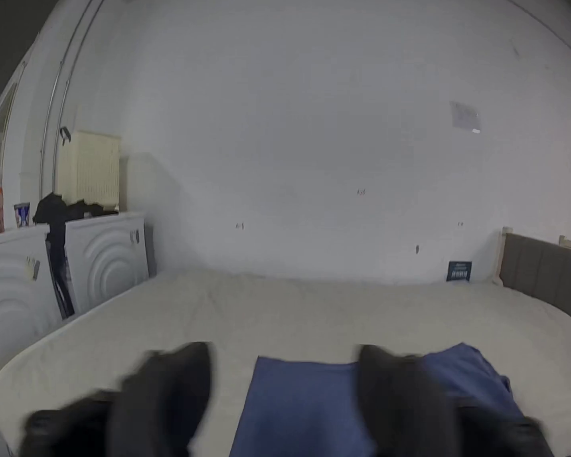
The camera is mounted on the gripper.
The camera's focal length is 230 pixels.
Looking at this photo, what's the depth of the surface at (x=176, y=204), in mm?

1299 millimeters.

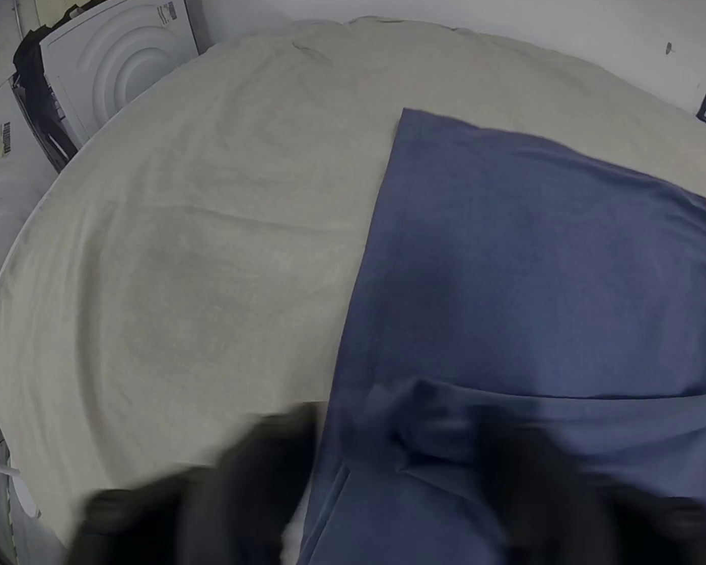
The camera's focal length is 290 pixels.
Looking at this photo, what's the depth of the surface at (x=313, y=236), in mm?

183 millimeters.

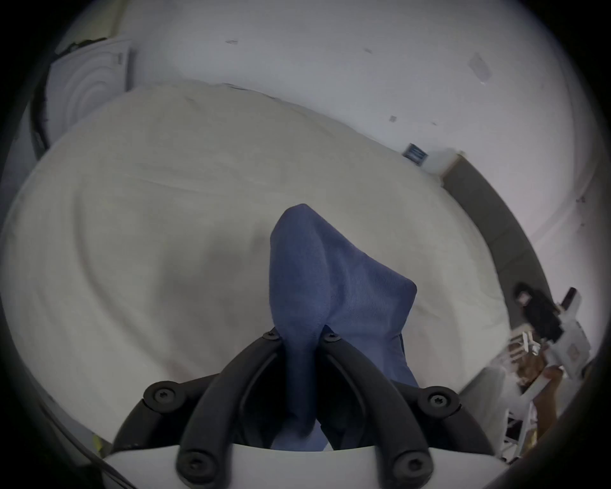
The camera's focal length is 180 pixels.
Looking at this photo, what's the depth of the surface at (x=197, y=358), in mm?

128 millimeters.

